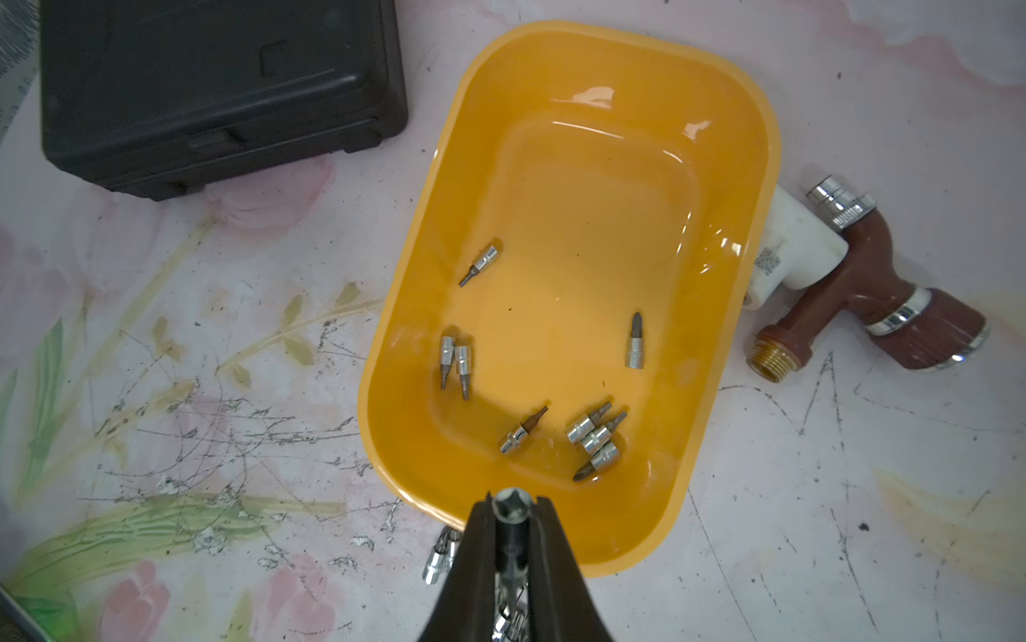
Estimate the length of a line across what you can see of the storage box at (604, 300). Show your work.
Actual size ≈ 16.2 cm
Edge pixels: (408, 238), (730, 341)
Apparent size = √((730 - 408)² + (341 - 238)²) = 338 px
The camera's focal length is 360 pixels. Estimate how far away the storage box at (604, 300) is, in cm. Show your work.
Depth = focal length × actual size / apparent size = 360 × 16.2 / 338 = 17.3 cm
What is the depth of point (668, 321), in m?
0.225
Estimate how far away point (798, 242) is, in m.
0.190
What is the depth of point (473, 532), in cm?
8.1
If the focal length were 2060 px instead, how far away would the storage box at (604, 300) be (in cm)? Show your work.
Depth = focal length × actual size / apparent size = 2060 × 16.2 / 338 = 98.7 cm
